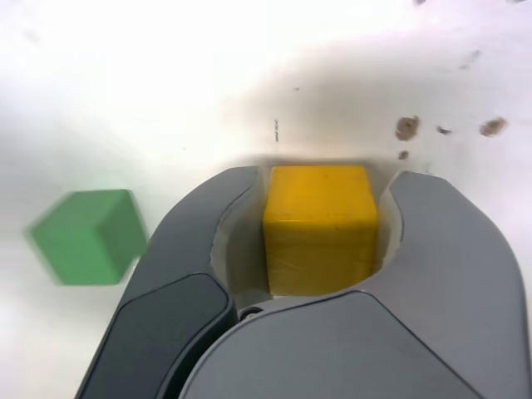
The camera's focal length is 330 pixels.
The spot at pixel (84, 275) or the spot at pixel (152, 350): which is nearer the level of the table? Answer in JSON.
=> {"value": "spot at pixel (84, 275)"}
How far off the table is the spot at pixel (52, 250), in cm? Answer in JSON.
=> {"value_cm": 4.1}
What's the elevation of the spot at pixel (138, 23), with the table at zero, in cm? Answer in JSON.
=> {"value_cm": 0.0}
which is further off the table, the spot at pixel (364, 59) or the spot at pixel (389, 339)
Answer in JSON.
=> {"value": "spot at pixel (389, 339)"}
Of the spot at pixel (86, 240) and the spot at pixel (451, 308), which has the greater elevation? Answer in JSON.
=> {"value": "spot at pixel (451, 308)"}
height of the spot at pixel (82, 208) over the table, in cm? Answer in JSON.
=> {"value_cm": 2.0}
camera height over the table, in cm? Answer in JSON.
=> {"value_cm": 16.2}
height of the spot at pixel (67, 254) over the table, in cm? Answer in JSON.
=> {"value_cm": 4.1}
